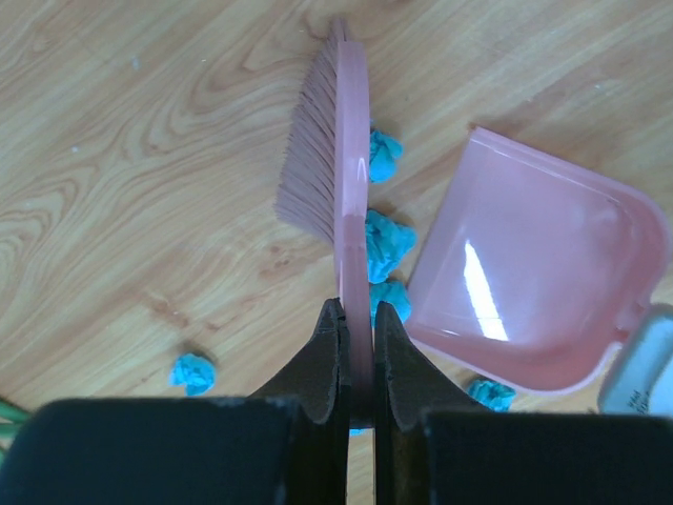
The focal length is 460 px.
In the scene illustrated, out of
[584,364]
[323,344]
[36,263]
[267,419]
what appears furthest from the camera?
[36,263]

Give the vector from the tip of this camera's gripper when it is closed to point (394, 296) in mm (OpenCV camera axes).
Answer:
(29, 10, 148)

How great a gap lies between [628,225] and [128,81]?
0.997ft

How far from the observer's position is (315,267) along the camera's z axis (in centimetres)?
30.1

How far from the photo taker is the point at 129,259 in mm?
303

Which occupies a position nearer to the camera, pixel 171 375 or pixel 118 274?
pixel 118 274

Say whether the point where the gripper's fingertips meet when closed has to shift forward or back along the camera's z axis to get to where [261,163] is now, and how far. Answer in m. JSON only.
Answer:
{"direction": "forward", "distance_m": 0.122}

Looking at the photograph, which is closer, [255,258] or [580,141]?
[580,141]

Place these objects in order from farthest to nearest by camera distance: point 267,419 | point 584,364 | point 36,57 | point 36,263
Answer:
1. point 36,263
2. point 584,364
3. point 36,57
4. point 267,419

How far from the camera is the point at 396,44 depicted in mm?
239

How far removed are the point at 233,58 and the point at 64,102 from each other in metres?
0.10

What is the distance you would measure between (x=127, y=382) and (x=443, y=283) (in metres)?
0.25

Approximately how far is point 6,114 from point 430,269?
263 millimetres

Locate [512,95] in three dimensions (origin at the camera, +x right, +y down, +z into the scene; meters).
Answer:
(0.098, -0.088, 0.247)

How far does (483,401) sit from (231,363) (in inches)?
7.45

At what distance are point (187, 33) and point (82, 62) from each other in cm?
6.0

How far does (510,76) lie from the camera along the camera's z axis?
0.24 metres

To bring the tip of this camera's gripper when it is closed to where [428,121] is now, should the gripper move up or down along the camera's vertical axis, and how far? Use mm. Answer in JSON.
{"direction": "up", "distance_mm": 93}

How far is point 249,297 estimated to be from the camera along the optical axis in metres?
0.31

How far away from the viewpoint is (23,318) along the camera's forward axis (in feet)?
1.07

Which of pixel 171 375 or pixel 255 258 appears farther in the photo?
pixel 171 375

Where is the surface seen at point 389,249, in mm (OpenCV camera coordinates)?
(32, -2, 271)

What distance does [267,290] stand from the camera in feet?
1.02

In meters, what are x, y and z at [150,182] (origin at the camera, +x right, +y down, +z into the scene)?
(-0.110, -0.042, 0.279)

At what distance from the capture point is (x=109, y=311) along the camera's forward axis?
1.059 ft

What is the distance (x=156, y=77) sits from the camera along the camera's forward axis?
0.825 ft

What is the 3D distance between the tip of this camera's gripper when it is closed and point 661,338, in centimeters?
9.3
